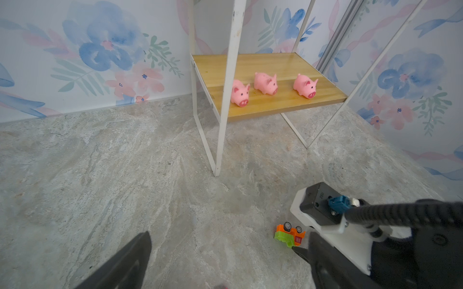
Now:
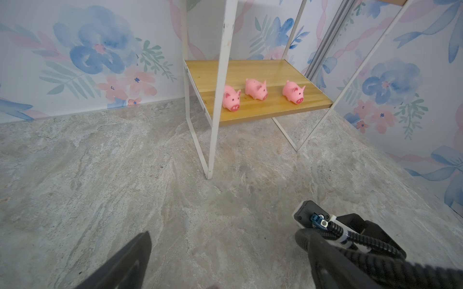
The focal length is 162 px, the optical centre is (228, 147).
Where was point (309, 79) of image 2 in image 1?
[321, 72]
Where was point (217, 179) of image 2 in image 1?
[225, 176]
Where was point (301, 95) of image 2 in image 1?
[313, 89]
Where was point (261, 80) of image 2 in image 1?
[271, 73]
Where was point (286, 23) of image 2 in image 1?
[296, 14]
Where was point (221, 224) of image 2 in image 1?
[229, 222]
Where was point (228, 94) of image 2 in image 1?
[236, 88]
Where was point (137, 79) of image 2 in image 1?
[144, 76]
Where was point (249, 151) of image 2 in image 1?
[258, 148]
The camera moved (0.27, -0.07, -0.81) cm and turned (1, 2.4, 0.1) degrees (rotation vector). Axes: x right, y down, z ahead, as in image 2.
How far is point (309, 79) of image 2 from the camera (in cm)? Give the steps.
Match in image 1: (321, 72)
Lens distortion: small
With the camera's turn undone = (321, 72) rotated by (-1, -2.4, -0.1) degrees = (311, 77)
Parallax in x = 311 − 309 = 2 px, too small to triangulate
Depth by eye ≈ 79.2 cm
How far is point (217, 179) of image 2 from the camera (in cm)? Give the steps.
Match in image 1: (225, 176)
Lens distortion: small
With the camera's turn undone = (225, 176) rotated by (-1, -2.4, -0.1) degrees = (218, 179)
Parallax in x = 218 − 217 = 1 px, too small to triangulate
Depth by eye ≈ 38.3 cm
